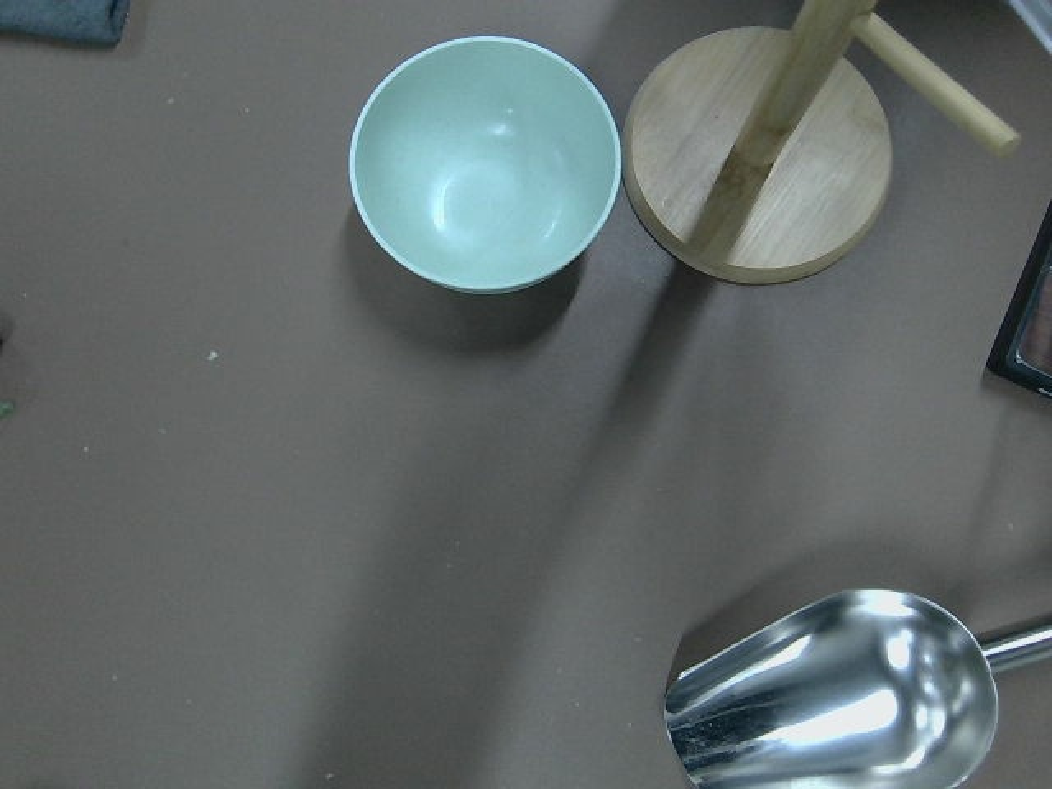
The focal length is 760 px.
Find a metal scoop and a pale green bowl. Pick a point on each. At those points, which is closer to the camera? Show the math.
Metal scoop: pixel (867, 691), depth ≈ 36.9 cm
Pale green bowl: pixel (487, 148), depth ≈ 42.4 cm
Depths: 36.9 < 42.4
Answer: metal scoop
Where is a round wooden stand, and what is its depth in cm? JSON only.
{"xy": [816, 204], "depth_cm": 41.8}
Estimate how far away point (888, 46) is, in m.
0.28
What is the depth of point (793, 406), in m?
0.41
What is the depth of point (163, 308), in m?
0.42
